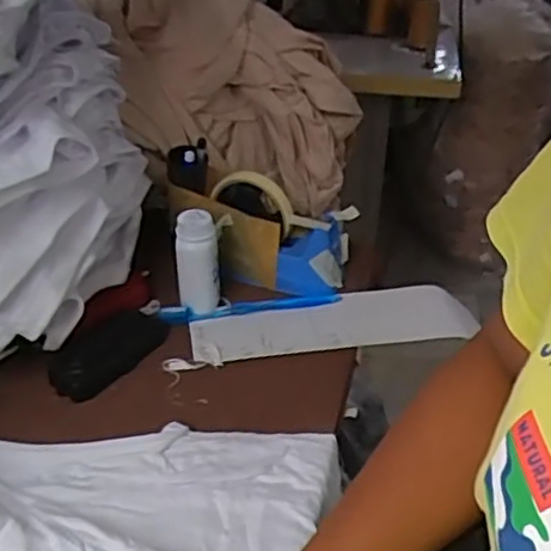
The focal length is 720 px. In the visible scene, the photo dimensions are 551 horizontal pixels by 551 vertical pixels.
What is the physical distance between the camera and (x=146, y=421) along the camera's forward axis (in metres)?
0.60

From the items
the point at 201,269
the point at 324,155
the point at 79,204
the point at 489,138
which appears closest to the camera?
the point at 79,204

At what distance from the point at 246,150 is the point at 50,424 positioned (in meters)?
0.41

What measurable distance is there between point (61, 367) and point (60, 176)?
16.5 cm

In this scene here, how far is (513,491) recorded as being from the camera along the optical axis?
0.753 ft

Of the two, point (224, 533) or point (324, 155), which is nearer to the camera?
point (224, 533)

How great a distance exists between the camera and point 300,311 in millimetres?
716

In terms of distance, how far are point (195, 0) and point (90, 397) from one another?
46.0cm

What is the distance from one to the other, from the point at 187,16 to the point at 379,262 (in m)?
1.26

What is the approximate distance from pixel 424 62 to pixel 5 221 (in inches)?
44.58

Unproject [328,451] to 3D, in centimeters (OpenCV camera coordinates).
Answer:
(4.3, 14.3, 58.0)

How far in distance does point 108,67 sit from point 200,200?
0.496 ft

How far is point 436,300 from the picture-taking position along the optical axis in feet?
2.45

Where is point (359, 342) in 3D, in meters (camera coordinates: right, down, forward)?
(0.080, 0.064, 0.683)

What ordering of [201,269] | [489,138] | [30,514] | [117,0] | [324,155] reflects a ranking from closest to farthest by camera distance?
1. [30,514]
2. [201,269]
3. [117,0]
4. [324,155]
5. [489,138]

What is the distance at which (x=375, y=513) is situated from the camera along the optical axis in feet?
1.23

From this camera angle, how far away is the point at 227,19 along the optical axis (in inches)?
32.83

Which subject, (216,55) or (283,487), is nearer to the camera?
(283,487)

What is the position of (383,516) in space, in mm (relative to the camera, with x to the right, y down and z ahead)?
(56, 126, 372)

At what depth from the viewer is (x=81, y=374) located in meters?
0.62

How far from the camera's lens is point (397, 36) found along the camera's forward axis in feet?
5.22

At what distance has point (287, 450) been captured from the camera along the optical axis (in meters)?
0.57
